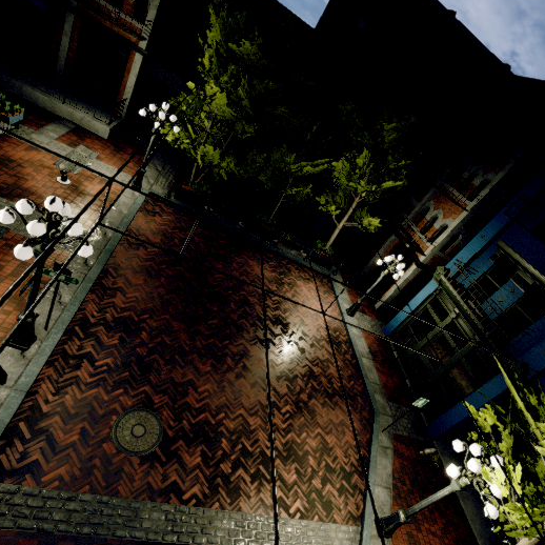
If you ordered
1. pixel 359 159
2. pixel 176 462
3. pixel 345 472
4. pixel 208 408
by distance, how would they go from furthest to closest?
pixel 359 159 → pixel 345 472 → pixel 208 408 → pixel 176 462

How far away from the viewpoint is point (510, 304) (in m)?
11.3

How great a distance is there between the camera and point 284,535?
7.14m

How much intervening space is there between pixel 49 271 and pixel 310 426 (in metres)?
7.64

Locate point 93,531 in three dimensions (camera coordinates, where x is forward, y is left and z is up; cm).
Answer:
(575, 298, -435)

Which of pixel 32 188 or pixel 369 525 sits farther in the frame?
pixel 32 188

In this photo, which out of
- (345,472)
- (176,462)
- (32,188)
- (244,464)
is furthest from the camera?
(32,188)

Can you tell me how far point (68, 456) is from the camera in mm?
6393

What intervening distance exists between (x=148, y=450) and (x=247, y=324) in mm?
5263

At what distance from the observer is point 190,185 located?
50.4 ft

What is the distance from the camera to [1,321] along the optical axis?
7541 millimetres

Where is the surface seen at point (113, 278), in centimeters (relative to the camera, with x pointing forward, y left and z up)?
(1023, 470, -19)

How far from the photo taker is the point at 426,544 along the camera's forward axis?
8522mm

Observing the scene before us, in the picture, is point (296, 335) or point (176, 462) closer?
point (176, 462)

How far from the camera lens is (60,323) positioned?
8.14m

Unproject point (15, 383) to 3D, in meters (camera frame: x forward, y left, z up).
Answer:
(6.74, 4.96, -2.16)

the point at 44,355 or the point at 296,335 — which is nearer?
the point at 44,355

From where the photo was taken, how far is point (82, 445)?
21.7 feet

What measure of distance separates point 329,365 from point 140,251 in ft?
25.7

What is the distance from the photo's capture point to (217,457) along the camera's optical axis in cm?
772

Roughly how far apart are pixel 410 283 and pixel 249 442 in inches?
488

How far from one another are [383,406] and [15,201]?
1360cm

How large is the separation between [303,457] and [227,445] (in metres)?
2.18
